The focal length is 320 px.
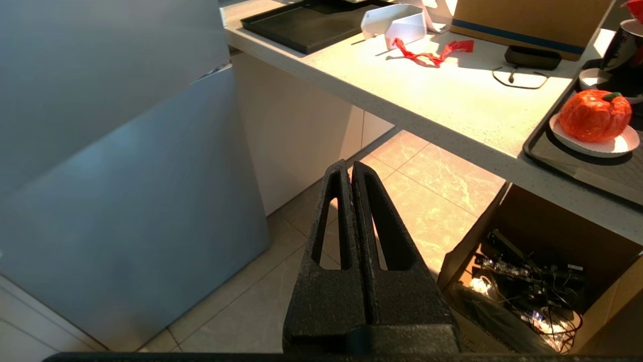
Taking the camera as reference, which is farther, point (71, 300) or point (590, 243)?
point (590, 243)

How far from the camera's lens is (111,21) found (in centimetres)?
57.7

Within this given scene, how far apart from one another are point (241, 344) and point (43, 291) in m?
0.590

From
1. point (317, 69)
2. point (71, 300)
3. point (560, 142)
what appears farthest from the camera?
point (71, 300)

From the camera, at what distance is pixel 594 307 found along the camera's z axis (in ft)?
3.708

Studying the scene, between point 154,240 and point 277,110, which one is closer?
point 154,240

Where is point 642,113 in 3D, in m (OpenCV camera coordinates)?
(0.504, -0.106, 0.500)

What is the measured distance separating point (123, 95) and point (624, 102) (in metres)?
0.858

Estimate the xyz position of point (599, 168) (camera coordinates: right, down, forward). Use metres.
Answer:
(0.383, -0.018, 0.438)

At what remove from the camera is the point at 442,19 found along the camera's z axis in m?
0.797

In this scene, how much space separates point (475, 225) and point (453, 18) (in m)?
0.614

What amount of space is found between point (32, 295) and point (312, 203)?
96.0cm

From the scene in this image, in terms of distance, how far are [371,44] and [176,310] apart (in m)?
1.048

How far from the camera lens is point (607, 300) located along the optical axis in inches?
43.15

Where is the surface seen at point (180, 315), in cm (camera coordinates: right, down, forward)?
(-50.7, 47.6, 113.9)

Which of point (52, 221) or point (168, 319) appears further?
point (168, 319)

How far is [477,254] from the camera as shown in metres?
1.217

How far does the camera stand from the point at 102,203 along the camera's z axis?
733 mm

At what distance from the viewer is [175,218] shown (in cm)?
90.2

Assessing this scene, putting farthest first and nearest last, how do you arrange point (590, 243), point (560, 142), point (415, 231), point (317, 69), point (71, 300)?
point (415, 231) > point (590, 243) > point (71, 300) > point (317, 69) > point (560, 142)

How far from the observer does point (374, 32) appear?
2.465ft

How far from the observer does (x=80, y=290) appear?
805mm

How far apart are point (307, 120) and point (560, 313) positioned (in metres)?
1.131
